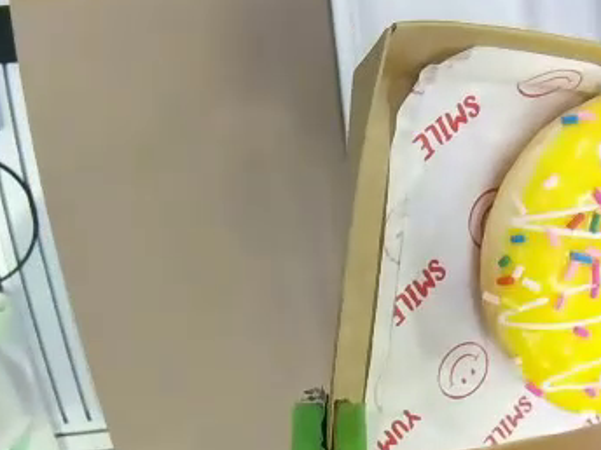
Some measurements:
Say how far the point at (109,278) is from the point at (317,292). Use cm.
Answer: 17.1 cm
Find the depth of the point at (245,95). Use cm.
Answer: 47.3 cm
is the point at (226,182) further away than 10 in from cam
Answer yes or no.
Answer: yes
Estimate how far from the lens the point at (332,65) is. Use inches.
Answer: 18.6 in
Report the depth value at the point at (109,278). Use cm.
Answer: 50.0 cm
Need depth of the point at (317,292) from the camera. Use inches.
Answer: 20.5 in
